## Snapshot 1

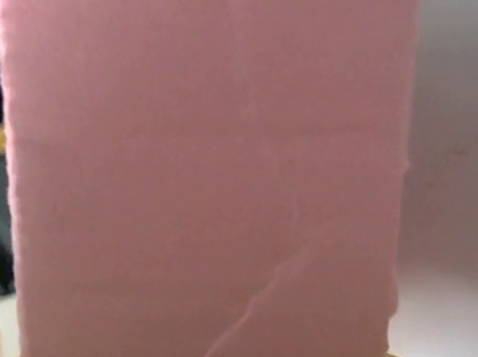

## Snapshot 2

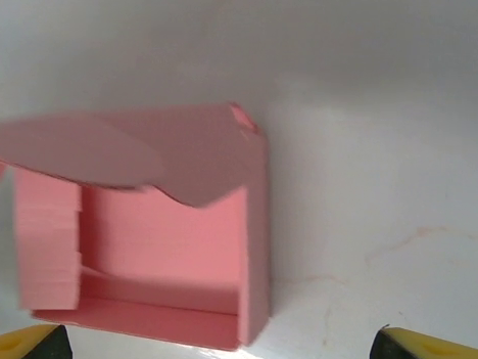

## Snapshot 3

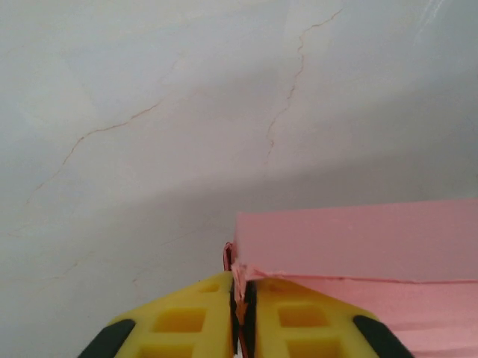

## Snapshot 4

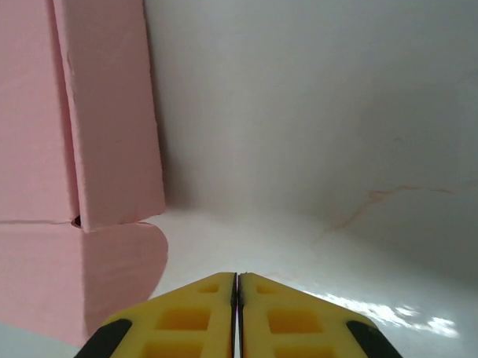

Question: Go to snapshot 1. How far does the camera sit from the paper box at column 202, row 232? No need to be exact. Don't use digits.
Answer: six centimetres

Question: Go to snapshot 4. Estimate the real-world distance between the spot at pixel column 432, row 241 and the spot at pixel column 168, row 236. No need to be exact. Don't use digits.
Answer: eleven centimetres

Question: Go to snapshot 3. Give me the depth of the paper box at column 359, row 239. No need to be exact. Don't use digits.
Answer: nine centimetres

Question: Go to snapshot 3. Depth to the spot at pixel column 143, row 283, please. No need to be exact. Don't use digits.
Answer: nineteen centimetres

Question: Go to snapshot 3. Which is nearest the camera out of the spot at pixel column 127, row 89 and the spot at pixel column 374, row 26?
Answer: the spot at pixel column 127, row 89

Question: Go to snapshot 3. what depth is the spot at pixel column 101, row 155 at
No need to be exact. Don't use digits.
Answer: twenty-three centimetres

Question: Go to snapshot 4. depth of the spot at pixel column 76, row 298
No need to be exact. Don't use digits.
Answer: ten centimetres

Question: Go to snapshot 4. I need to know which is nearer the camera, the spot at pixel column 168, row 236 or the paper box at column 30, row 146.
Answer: the paper box at column 30, row 146

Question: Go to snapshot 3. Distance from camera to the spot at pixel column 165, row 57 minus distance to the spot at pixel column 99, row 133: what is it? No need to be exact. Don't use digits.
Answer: four centimetres

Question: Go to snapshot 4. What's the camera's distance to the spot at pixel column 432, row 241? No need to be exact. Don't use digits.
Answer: ten centimetres

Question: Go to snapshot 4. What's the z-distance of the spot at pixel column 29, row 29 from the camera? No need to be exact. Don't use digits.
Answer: ten centimetres

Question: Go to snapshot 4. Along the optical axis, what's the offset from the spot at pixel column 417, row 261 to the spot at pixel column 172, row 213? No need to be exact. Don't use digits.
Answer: four centimetres

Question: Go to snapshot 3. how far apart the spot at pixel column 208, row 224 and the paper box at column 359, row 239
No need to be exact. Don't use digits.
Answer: thirteen centimetres

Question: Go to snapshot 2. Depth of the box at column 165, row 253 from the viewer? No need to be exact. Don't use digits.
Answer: twenty-five centimetres

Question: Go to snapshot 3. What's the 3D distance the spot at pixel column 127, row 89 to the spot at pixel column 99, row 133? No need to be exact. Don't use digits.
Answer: five centimetres

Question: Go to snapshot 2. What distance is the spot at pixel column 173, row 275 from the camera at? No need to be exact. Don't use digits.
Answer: twenty-five centimetres

